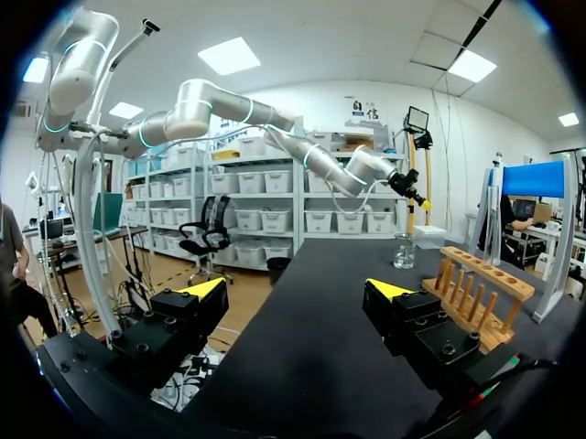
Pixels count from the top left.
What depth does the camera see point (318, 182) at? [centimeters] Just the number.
194.1
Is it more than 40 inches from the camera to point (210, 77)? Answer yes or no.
yes
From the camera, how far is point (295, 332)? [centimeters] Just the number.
23.1
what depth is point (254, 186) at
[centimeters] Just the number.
209.1
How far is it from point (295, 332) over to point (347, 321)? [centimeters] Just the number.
8.0
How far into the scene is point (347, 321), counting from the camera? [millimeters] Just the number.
250
